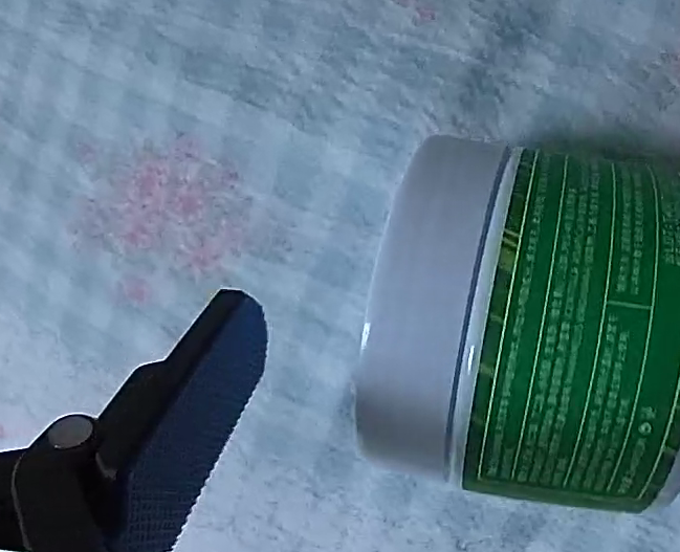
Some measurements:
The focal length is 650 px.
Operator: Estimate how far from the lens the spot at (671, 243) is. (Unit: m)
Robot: Looking through the camera, the spot at (671, 243) is about 0.091 m away.
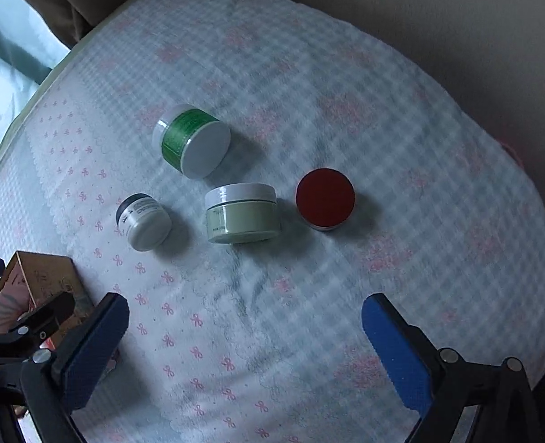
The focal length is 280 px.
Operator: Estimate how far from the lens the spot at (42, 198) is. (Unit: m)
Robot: Looking through the camera, the spot at (42, 198) is about 0.359 m away.
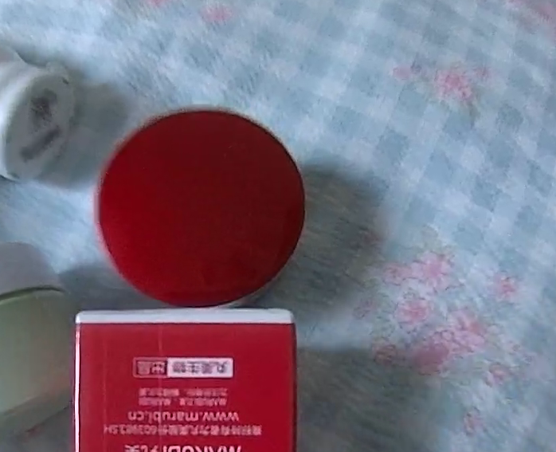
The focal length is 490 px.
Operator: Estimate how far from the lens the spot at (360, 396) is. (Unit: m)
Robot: Looking through the camera, the spot at (360, 396) is about 0.146 m away.
